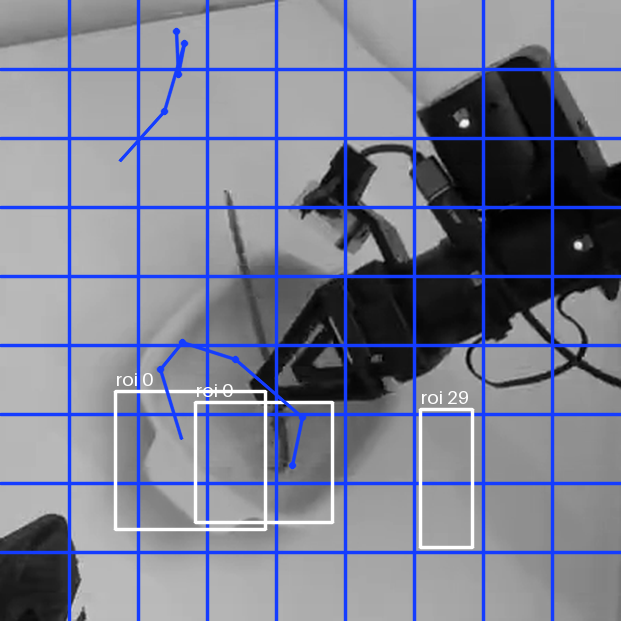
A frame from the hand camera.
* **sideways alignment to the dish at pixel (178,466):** left 98 millimeters
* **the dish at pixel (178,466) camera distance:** 308 millimeters
